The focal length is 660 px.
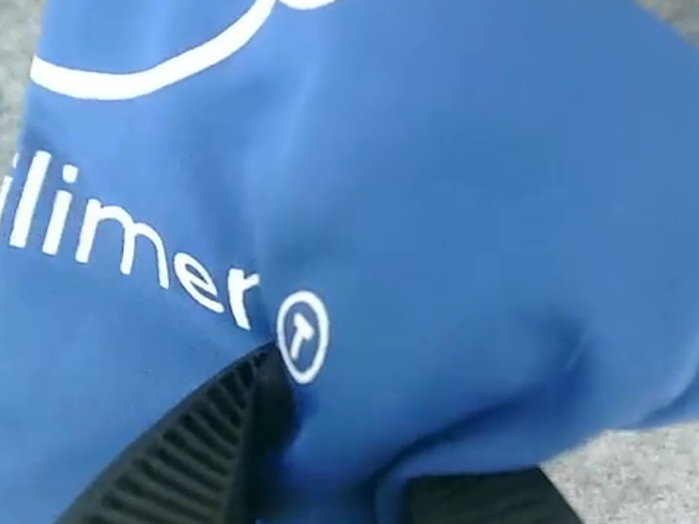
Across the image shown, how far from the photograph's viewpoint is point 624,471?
0.542 ft

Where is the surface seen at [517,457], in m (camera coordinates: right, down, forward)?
(0.024, 0.028, 0.095)

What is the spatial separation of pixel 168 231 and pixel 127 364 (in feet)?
0.101

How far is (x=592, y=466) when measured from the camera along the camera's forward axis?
0.165 metres

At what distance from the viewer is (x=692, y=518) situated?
0.558 ft

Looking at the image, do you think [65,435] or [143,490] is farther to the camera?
[65,435]

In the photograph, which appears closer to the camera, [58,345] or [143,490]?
[143,490]

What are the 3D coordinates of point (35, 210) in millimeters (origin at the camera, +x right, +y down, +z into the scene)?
(-64, -11, 138)

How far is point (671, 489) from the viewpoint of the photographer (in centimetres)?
16.7

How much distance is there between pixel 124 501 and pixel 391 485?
3.7 cm

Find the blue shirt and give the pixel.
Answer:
(476, 195)

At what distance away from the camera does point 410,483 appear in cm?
9.6

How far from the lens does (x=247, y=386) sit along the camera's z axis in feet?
0.377

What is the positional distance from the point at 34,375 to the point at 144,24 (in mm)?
77

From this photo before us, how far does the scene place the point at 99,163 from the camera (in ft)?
0.441

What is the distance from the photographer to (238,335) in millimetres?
139

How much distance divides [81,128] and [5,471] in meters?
0.076

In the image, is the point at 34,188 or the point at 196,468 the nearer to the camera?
the point at 196,468
